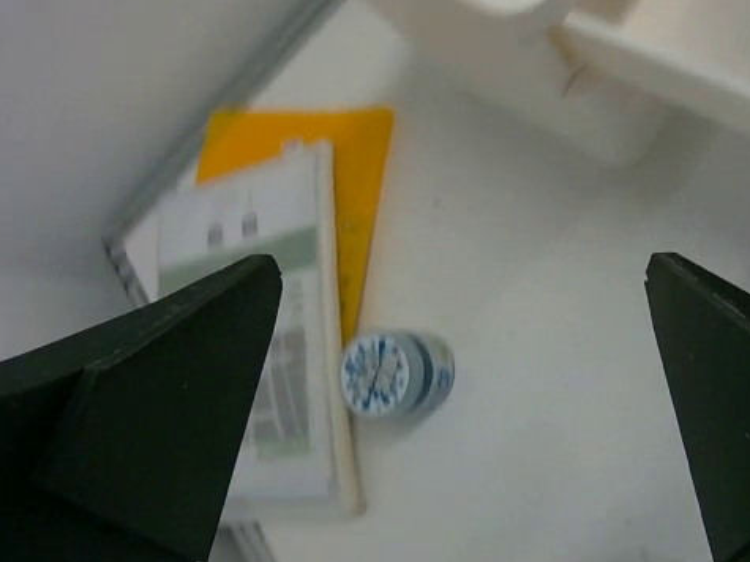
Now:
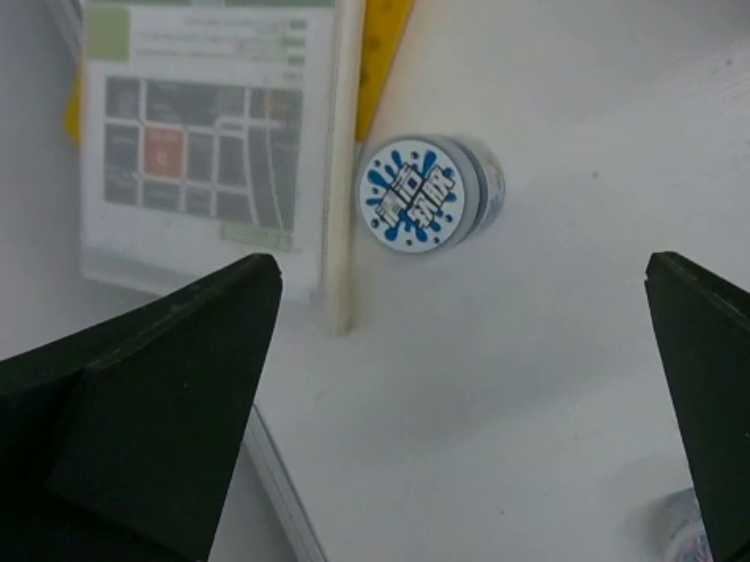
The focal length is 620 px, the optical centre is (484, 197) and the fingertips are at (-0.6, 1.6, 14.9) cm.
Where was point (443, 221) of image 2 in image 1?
[397, 386]
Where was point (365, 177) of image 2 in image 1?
[343, 371]
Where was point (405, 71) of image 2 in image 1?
[371, 296]
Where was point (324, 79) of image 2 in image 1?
[316, 314]
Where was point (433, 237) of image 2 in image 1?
[393, 400]
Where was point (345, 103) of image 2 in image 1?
[331, 325]
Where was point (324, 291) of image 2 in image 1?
[337, 479]
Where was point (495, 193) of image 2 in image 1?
[441, 364]
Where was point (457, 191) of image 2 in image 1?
[402, 362]
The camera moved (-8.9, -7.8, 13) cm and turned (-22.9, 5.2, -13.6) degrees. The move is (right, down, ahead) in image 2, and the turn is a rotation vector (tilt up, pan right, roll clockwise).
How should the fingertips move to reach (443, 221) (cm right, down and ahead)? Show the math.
Same point in image 1: (397, 386)
Lens distortion: small
With the camera's turn undone = (397, 386) rotated by (22.9, -5.2, 13.6) degrees = (330, 104)
Disparity in y = 104 − 221 = -117 px
Pixels from centre = 104 − 197 = -93 px
Depth = (focal length × move down − pixels from centre × move ahead) / disparity = (620 × (-7.8) − (-93) × 13) / (-117) = (-4836 − (-1209)) / (-117) = -3627 / (-117) = 31.0 cm
Right of the camera = (x − centre x) × depth / focal length = (443 − 484) × 31.0 / 620 = -2.0 cm
Down from the camera = (y − centre y) × depth / focal length = (221 − 197) × 31.0 / 620 = 1.2 cm
Offset = (right, down, depth) − fingertips = (-2.0, 1.2, 31.0) − (-0.6, 1.6, 14.9) = (-1.4, -0.4, 16.1) cm
Between the fingers? no
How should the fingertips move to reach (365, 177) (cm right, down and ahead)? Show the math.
Same point in image 1: (343, 371)
Lens distortion: small
With the camera's turn undone = (343, 371) rotated by (22.9, -5.2, 13.6) degrees = (278, 77)
Disparity in y = 77 − 177 = -100 px
Pixels from centre = 77 − 197 = -120 px
Depth = (focal length × move down − pixels from centre × move ahead) / disparity = (620 × (-7.8) − (-120) × 13) / (-100) = (-4836 − (-1560)) / (-100) = -3276 / (-100) = 32.8 cm
Right of the camera = (x − centre x) × depth / focal length = (365 − 484) × 32.8 / 620 = -6.3 cm
Down from the camera = (y − centre y) × depth / focal length = (177 − 197) × 32.8 / 620 = -1.1 cm
Offset = (right, down, depth) − fingertips = (-6.3, -1.1, 32.8) − (-0.6, 1.6, 14.9) = (-5.7, -2.7, 17.9) cm
Between the fingers? no
